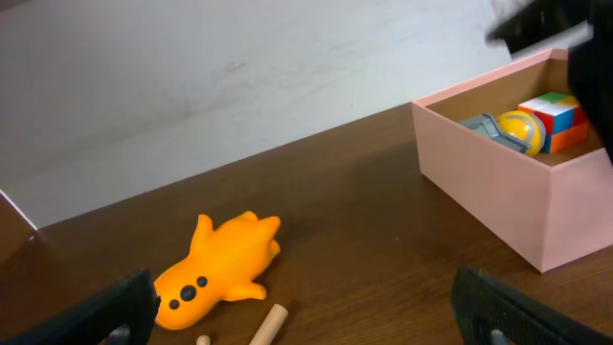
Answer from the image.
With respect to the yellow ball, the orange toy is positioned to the left in the frame.
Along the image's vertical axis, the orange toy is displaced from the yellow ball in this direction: down.
